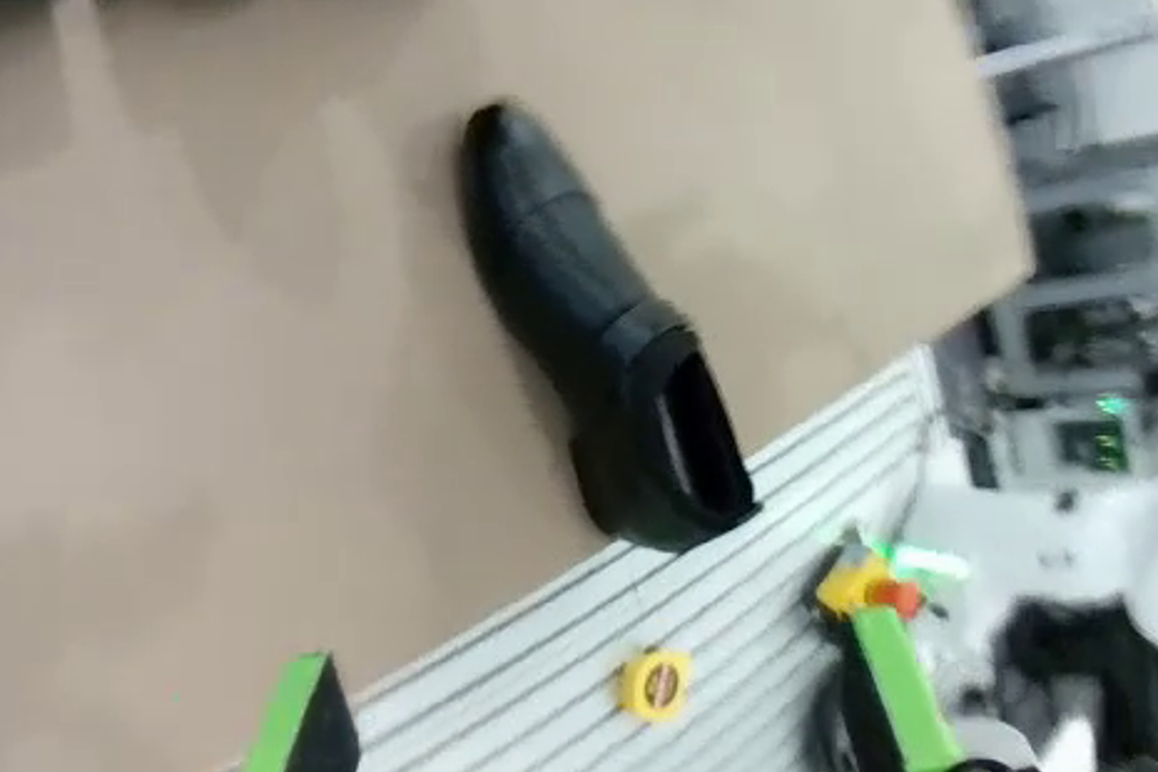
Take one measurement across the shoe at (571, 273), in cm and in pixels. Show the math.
Real size ≈ 26.4 cm
Edges: (494, 106), (698, 544)
Size in pixels = √((698 - 494)² + (544 - 106)²) = 483 px
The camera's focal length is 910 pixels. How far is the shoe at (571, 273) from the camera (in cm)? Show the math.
Depth = focal length × real size / size in pixels = 910 × 26.4 / 483 = 49.7 cm
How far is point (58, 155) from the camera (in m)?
0.359
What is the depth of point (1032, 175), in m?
2.558
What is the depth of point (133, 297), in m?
0.382
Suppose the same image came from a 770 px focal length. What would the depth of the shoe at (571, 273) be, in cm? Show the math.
Depth = focal length × real size / size in pixels = 770 × 26.4 / 483 = 42.1 cm
